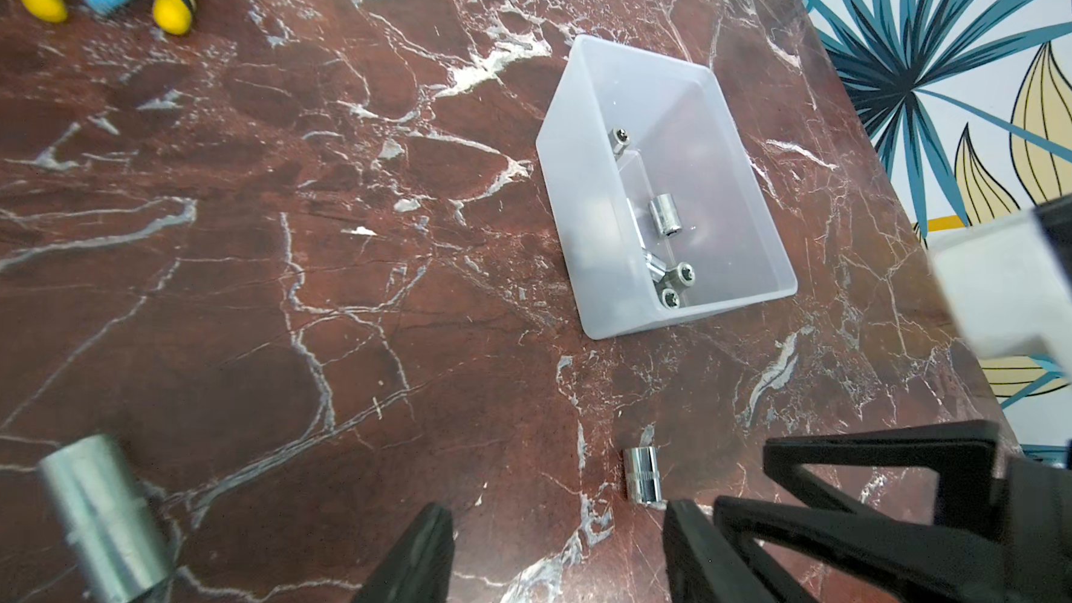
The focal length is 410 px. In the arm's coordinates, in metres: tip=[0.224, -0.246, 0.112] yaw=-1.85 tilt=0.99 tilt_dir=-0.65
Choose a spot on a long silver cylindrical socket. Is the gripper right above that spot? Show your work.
Long silver cylindrical socket: pixel (641, 468)
Spot straight below the gripper: (443, 500)
Error right in the image ≈ 0.097 m
Error up in the image ≈ 0.013 m
Image right, in the arm's axes = (cos(yaw), sin(yaw)) = (cos(-1.85), sin(-1.85)) = (-0.276, -0.961)
Image up, in the arm's axes = (-sin(yaw), cos(yaw)) = (0.961, -0.276)
Move = error right × image right + error up × image up = 0.097 × (-0.276, -0.961) + 0.013 × (0.961, -0.276) = (-0.014, -0.097) m
New position = tip + move = (0.224, -0.246) + (-0.014, -0.097) = (0.210, -0.343) m
Distance to move = √((-0.014)² + (-0.097)²) = 0.098 m
Lined up (within 0.02 m)? 0.098 ≥ 0.02, so no
